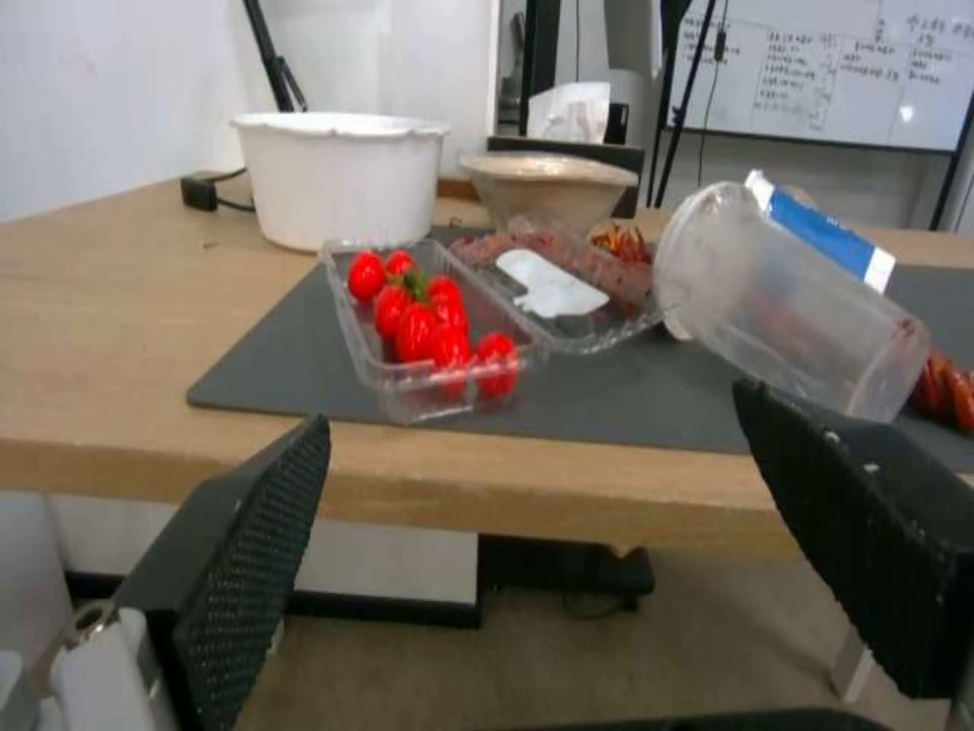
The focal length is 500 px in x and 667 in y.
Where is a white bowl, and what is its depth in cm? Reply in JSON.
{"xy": [333, 176], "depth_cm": 43.6}
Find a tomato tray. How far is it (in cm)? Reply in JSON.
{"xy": [414, 392], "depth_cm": 23.4}
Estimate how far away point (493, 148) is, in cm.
68.1
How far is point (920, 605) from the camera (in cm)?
6.8
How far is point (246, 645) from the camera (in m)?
0.082
